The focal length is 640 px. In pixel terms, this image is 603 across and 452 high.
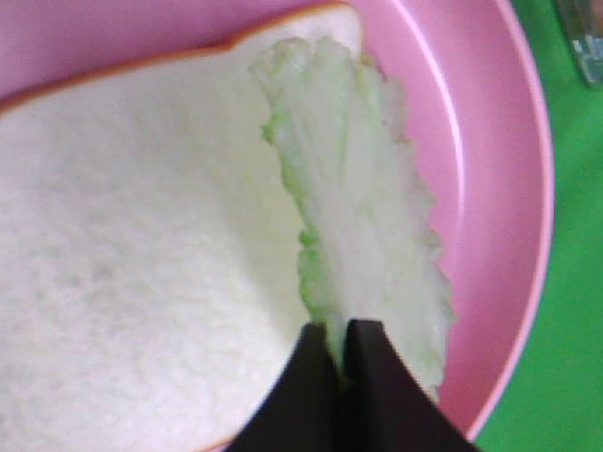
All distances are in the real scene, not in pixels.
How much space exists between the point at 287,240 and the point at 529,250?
0.269 feet

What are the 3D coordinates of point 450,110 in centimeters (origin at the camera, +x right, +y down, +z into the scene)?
(4.7, -3.6, 19.5)

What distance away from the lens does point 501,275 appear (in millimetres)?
203

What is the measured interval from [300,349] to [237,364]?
0.230 ft

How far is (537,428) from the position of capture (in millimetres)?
250

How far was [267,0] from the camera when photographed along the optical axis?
0.173 meters

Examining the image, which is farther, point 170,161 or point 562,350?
point 562,350

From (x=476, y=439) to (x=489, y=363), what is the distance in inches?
2.09

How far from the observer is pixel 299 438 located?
8.0cm

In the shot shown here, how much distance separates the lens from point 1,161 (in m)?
0.144

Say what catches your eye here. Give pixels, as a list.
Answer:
- lettuce leaf (360,203)

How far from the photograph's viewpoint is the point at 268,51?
5.87 inches

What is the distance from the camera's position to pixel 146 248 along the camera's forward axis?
0.157 meters

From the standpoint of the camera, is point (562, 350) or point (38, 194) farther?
point (562, 350)

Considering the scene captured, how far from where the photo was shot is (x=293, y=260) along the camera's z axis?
0.167 m

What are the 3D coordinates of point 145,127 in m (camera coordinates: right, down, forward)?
(-0.036, -0.023, 0.150)

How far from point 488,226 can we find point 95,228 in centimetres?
11.9

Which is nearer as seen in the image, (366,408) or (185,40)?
(366,408)
